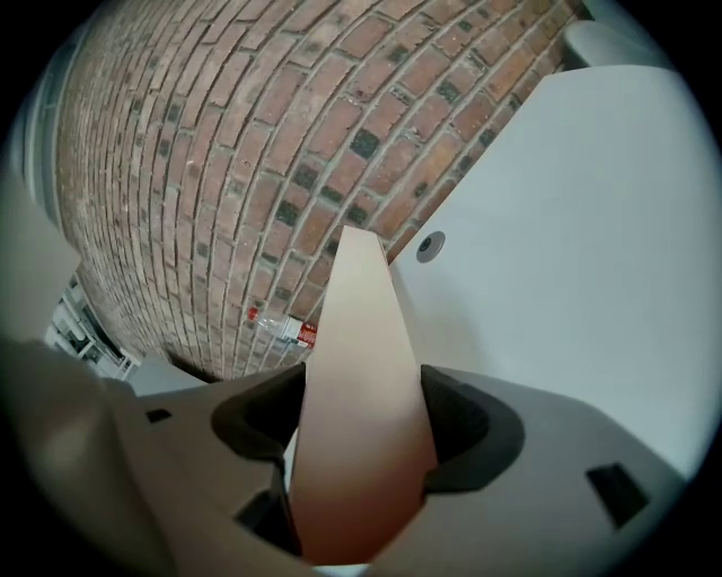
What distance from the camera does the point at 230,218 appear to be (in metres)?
0.293

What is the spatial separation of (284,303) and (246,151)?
357 millimetres

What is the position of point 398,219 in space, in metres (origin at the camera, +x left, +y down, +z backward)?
(-0.073, -0.132, -0.316)

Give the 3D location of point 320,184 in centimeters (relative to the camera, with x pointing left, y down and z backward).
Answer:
(7.2, -18.3, -27.4)

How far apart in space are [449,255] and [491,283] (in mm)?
80

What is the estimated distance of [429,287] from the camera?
0.755 ft

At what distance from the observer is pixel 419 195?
0.948 ft

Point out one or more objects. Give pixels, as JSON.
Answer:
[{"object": "board", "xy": [361, 372]}]

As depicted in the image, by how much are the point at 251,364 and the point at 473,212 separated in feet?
2.891

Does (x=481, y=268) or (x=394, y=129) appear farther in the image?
(x=394, y=129)

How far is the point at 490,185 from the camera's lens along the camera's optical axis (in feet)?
0.633

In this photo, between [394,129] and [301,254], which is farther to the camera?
[301,254]

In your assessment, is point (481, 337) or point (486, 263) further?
point (486, 263)

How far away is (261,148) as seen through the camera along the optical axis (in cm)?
22.5

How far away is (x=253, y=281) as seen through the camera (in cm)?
38.6

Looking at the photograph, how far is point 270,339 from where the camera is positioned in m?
0.522

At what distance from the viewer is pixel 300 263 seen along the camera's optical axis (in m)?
0.365

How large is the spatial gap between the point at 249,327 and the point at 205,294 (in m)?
0.170
